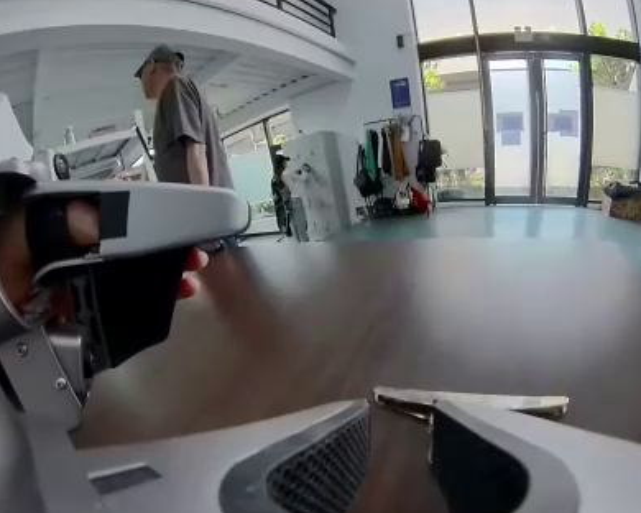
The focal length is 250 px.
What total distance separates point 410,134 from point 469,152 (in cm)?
104.1

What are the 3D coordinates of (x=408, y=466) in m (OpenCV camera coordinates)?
(0.060, 0.169, 0.150)

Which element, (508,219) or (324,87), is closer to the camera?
(508,219)

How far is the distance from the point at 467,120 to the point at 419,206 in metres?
1.59

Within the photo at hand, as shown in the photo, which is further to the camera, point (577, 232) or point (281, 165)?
point (281, 165)

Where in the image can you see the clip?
[505, 405]

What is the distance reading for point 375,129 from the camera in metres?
3.62

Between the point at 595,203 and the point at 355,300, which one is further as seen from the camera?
the point at 595,203

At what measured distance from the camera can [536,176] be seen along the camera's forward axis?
283.1cm

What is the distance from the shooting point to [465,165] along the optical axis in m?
3.44

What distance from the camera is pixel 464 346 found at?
23.7 centimetres

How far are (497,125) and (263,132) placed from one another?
14.777ft

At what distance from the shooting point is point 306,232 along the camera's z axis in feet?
14.50

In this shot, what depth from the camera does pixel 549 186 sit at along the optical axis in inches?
108.54

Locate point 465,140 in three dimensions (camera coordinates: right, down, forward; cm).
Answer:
(218.0, -191.9, 329.0)

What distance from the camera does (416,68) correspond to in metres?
3.03

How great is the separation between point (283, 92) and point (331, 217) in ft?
8.22

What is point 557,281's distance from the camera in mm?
262
